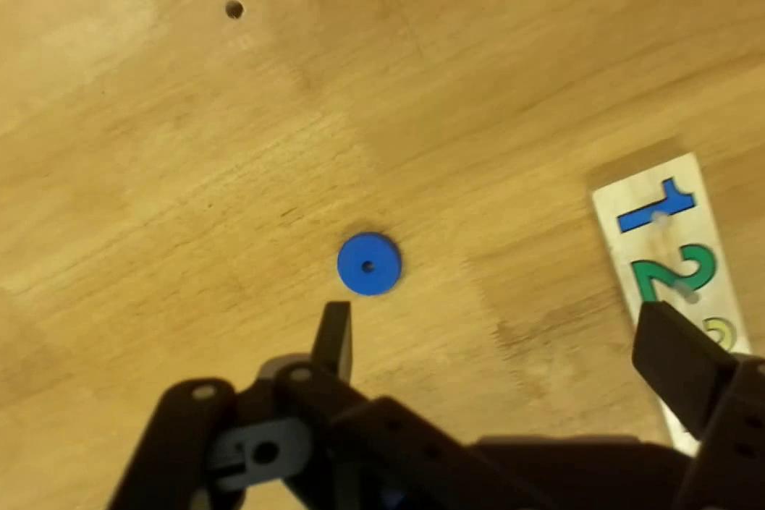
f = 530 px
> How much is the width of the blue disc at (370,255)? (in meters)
0.038 m.
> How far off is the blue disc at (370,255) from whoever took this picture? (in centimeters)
31.3 cm.
